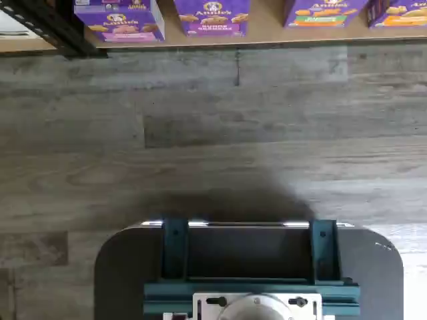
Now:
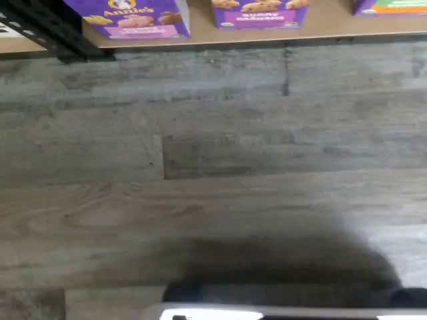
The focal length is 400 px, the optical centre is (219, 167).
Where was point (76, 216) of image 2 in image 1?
[77, 176]
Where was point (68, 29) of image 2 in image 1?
[76, 33]
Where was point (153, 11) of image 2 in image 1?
[137, 22]
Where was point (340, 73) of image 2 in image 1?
[277, 69]
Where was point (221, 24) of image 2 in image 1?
[188, 32]
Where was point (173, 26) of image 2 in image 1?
[152, 33]
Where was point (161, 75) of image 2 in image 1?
[143, 69]
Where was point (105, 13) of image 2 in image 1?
[104, 23]
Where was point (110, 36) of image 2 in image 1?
[105, 39]
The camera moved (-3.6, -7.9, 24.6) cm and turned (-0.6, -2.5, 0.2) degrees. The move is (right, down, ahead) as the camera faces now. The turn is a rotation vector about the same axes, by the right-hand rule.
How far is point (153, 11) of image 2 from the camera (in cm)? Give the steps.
Same point in image 1: (137, 22)
Lens distortion: small
With the camera's turn undone = (137, 22) rotated by (0.6, 2.5, -0.2) degrees = (154, 19)
Shift in y = 19 - 11 = 8 px, too small to triangulate
Depth by eye ≈ 54.0 cm
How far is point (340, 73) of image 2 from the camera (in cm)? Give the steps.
Same point in image 1: (277, 69)
Lens distortion: small
With the camera's turn undone = (277, 69) rotated by (0.6, 2.5, -0.2) degrees = (295, 64)
Shift in x = 295 - 340 = -45 px
Pixels from centre = 295 - 219 = 76 px
Depth = (focal length · move right - pixels from centre · move ahead) / shift = (400 · (-3.6) - 76 · 24.6) / (-45) = (-1440 - 1869.6) / (-45) = -3309.6 / (-45) = 73.5 cm
